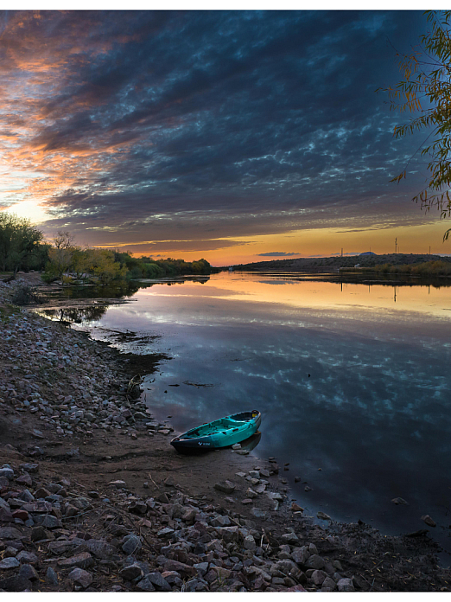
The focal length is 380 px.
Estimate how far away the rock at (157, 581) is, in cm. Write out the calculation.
Edges: (151, 572), (167, 591)
Actual size: about 23.2 cm
Apparent size = sqrt((167 - 151)^2 + (591 - 572)^2) = 25 px
Depth = focal length * actual size / apparent size = 380 * 23.2 / 25 = 352.6 cm
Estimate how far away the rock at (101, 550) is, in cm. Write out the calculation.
Edges: (85, 541), (110, 558)
Actual size: about 31.1 cm
Apparent size = sqrt((110 - 85)^2 + (558 - 541)^2) = 30 px
Depth = focal length * actual size / apparent size = 380 * 31.1 / 30 = 393.9 cm
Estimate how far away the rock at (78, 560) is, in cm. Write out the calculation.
Edges: (59, 566), (91, 555)
Actual size: about 32.6 cm
Apparent size = sqrt((91 - 59)^2 + (566 - 555)^2) = 34 px
Depth = focal length * actual size / apparent size = 380 * 32.6 / 34 = 364.4 cm
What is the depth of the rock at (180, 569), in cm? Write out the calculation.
Edges: (163, 563), (197, 575)
Actual size: about 37.5 cm
Apparent size = sqrt((197 - 163)^2 + (575 - 563)^2) = 36 px
Depth = focal length * actual size / apparent size = 380 * 37.5 / 36 = 395.8 cm
